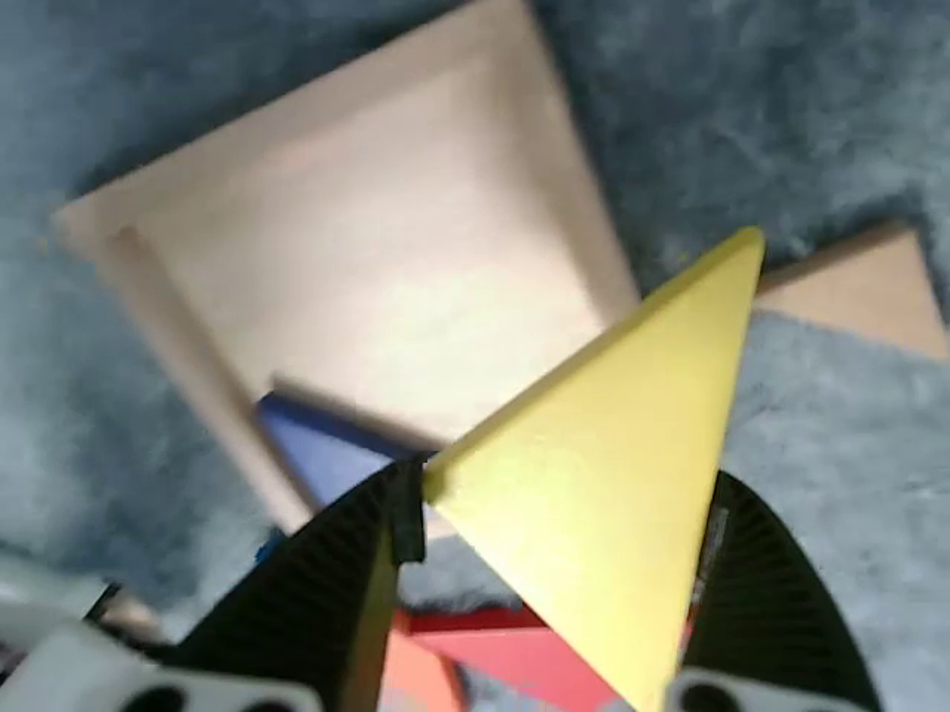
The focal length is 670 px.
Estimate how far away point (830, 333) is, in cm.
15.5
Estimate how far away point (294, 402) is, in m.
0.183
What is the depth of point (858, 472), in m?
0.173
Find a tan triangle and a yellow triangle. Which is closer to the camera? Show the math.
Tan triangle: at (869, 289), depth ≈ 14.0 cm
Yellow triangle: at (609, 447), depth ≈ 11.0 cm
Comparison: 11.0 < 14.0
Closer: yellow triangle
